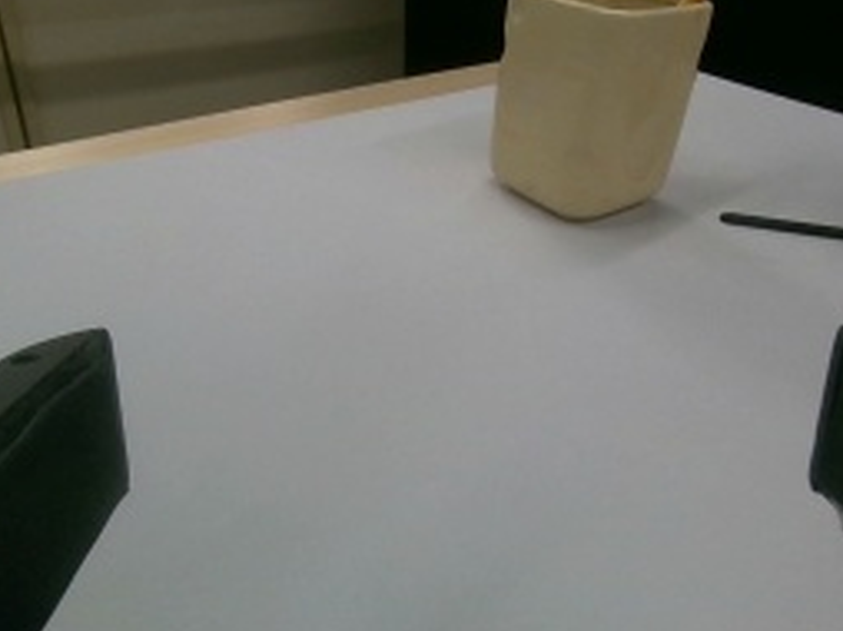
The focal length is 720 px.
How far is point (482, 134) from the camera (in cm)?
49.7
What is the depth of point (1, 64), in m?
1.333
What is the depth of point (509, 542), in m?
0.214
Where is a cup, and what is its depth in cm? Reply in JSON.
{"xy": [599, 74], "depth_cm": 34.3}
